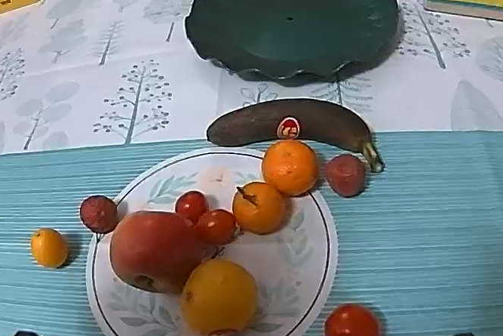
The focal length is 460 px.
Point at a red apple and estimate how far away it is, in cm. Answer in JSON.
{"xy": [157, 248], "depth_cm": 30.6}
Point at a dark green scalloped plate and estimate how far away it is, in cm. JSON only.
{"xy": [282, 20], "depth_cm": 50.7}
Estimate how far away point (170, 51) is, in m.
0.516
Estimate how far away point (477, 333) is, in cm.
28.9
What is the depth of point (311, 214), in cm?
36.6
